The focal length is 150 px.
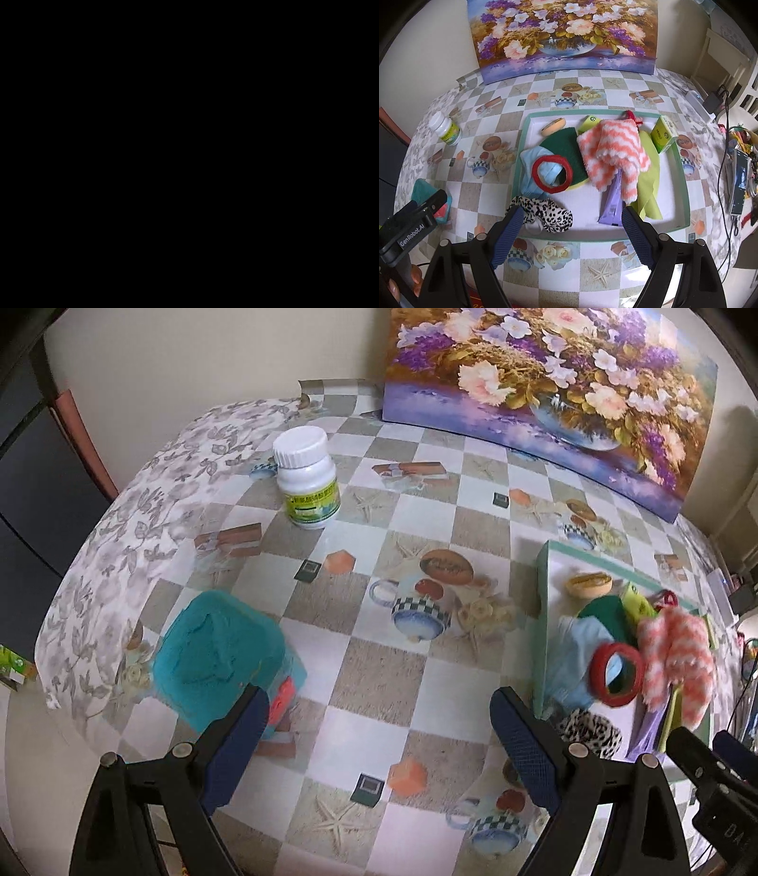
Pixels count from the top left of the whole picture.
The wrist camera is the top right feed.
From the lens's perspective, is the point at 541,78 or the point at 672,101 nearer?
the point at 672,101

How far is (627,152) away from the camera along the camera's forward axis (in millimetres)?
148

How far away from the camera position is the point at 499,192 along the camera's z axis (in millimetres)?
251

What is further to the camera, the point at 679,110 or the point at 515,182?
the point at 679,110

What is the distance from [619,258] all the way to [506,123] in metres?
0.366

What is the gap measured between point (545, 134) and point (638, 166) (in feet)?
0.568

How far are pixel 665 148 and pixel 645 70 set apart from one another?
1.031 feet

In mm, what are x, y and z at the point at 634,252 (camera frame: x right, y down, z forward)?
(104, 140, 192)

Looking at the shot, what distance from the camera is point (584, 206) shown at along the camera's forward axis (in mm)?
228

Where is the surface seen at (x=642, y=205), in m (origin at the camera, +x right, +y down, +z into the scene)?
(0.096, 0.052, 0.176)

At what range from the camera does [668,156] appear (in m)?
0.247

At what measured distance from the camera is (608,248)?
0.658 feet

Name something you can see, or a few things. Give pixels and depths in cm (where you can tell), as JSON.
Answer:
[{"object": "purple packet", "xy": [610, 201], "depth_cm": 21.1}, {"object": "light blue cloth", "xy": [530, 158], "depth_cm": 21.9}, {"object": "orange-and-white fuzzy cloth", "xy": [613, 151], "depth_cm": 15.3}, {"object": "leopard scrunchie", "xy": [552, 213], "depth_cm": 18.6}, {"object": "red ring band", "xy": [552, 174]}, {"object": "yellow sponge", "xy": [568, 148], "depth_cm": 23.7}]

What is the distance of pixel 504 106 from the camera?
34.1 centimetres

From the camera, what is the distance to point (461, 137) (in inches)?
12.54

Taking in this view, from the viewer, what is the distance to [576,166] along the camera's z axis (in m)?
0.224

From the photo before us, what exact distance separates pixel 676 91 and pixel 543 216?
51.6 cm

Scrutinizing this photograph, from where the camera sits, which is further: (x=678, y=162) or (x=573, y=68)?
(x=573, y=68)
